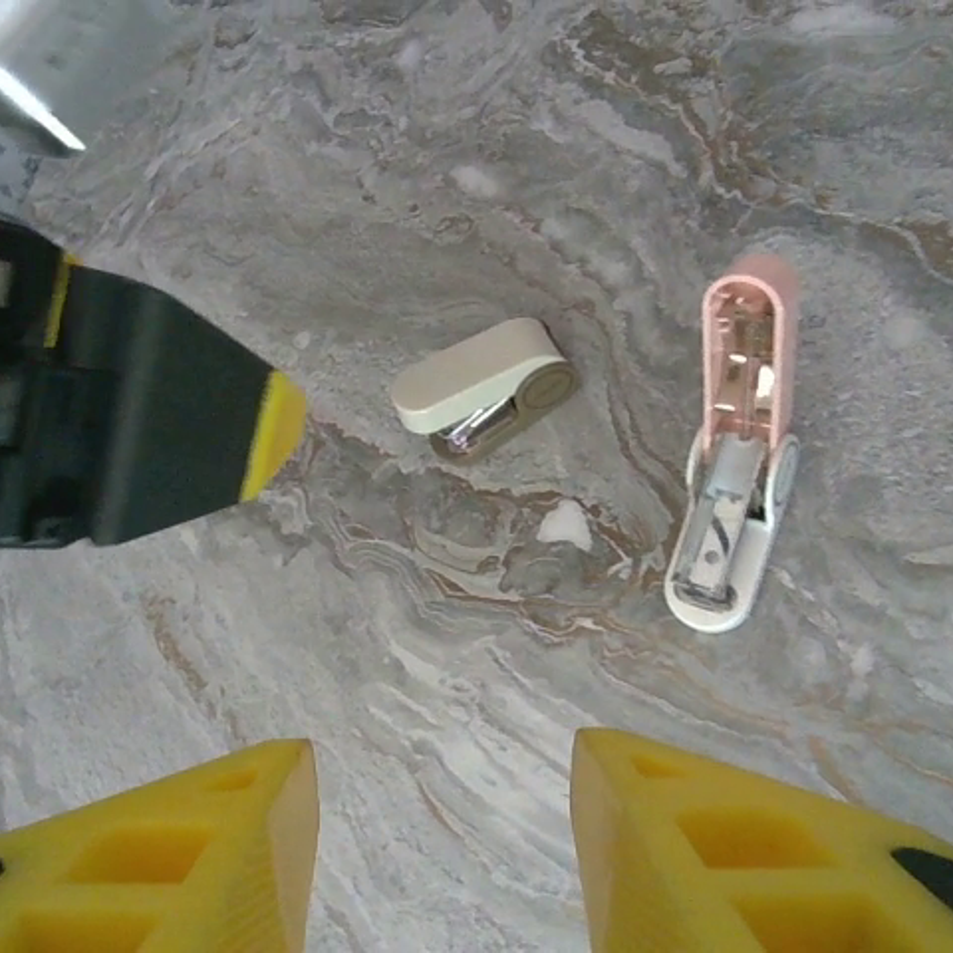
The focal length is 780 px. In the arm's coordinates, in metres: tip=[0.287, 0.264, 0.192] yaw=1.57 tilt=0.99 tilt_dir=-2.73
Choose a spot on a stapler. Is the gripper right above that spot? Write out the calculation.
Stapler: at (743, 457)
Where the gripper would land: (749, 800)
Offset right in the picture ≈ 0.021 m
Offset up in the picture ≈ 0.097 m
Picture right, in the arm's axes = (cos(yaw), sin(yaw)) = (cos(1.57), sin(1.57)) = (0.001, 1.000)
Picture up, in the arm's axes = (-sin(yaw), cos(yaw)) = (-1.000, 0.001)
Move = offset right × picture right + offset up × picture up = 0.021 × (0.001, 1.000) + 0.097 × (-1.000, 0.001) = (-0.097, 0.021) m
Target = tip + move = (0.287, 0.264) + (-0.097, 0.021) = (0.190, 0.285) m
Length of the move = √((-0.097)² + 0.021²) = 0.099 m
Lined up (within 0.02 m)? 0.099 ≥ 0.02, so no
